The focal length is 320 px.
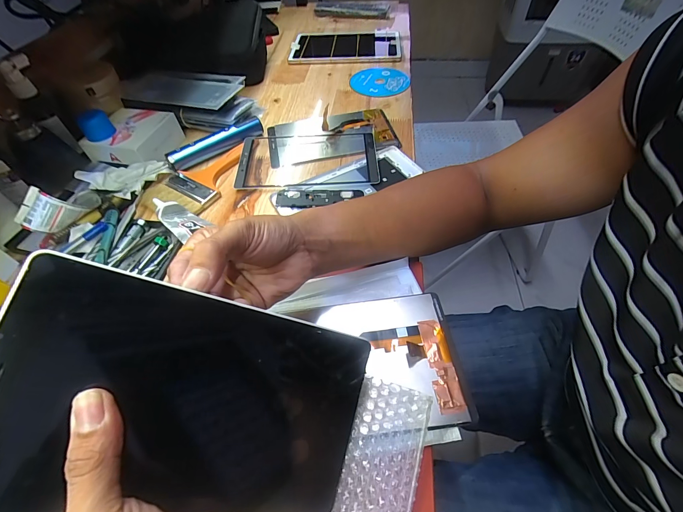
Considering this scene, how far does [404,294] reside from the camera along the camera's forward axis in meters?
0.32

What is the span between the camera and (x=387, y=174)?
46.3 centimetres

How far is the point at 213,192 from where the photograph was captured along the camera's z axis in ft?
1.44

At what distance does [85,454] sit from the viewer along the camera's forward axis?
0.15 metres

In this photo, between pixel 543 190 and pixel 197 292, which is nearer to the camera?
pixel 197 292

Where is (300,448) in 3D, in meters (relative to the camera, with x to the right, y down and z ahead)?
(-0.027, 0.126, 0.211)

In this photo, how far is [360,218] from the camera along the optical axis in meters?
0.30

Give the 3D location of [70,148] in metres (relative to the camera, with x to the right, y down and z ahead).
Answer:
(-0.389, -0.155, 0.461)

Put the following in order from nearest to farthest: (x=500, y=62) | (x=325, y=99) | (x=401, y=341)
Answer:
(x=401, y=341) < (x=325, y=99) < (x=500, y=62)

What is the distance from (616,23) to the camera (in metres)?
0.65

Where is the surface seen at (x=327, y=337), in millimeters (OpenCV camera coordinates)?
(-10, 58, 228)

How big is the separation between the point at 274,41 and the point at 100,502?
2.782ft

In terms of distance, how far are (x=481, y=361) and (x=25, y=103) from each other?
696mm

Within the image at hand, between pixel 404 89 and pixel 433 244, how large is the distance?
1.272 ft

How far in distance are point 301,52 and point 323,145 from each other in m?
0.33

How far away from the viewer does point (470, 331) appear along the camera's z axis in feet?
1.45

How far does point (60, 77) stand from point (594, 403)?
0.75 metres

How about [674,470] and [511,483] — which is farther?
[511,483]

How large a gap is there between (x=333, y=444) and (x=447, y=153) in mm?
911

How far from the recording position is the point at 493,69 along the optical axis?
4.547ft

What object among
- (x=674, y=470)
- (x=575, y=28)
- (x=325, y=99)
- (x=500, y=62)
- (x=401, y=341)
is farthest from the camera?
(x=500, y=62)

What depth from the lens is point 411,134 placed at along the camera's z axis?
51.5cm

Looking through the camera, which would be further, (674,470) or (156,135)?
(156,135)
